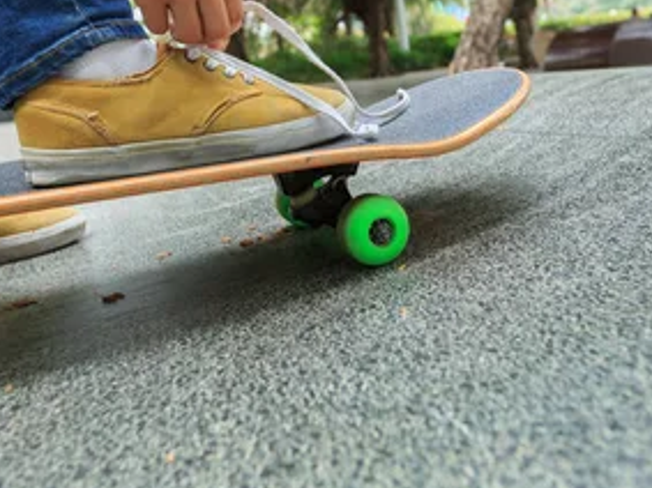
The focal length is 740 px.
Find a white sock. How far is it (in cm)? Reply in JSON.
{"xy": [114, 61], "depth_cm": 56.0}
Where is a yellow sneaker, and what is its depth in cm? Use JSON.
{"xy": [169, 120], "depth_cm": 56.5}
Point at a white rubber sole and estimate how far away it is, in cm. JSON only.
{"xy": [178, 153], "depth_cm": 57.0}
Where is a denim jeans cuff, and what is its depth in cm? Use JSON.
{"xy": [58, 58], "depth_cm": 54.9}
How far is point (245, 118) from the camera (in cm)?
58.7
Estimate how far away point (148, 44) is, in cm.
56.9
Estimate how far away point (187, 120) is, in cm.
57.0
